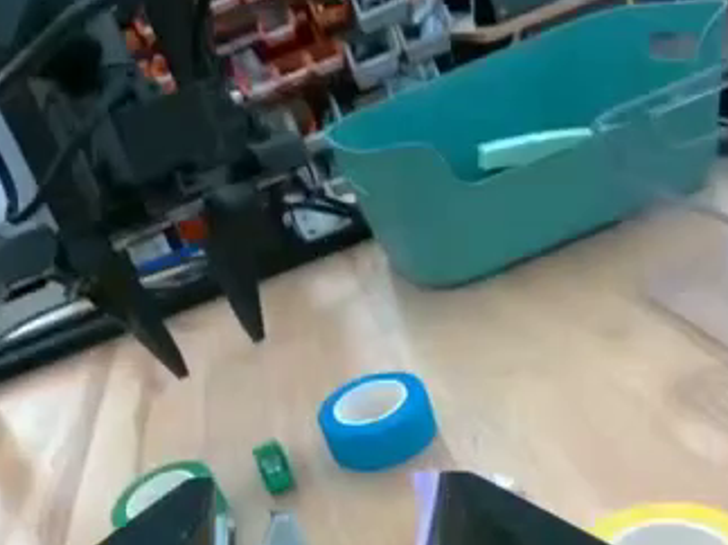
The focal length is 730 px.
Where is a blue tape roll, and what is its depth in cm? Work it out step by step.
Pixel: (375, 417)
Opposite edges: (324, 439), (429, 404)
Size in the image = √((429 − 324)² + (439 − 404)²) = 111 px
Physical size ≈ 6.0 cm
Distance from the camera = focal length × physical size ÷ size in the image = 730 × 6.0 ÷ 111 = 39.5 cm
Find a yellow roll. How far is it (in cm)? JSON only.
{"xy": [686, 539], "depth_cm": 26.0}
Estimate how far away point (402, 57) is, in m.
2.17
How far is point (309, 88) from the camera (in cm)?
234.8
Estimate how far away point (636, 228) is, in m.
0.52
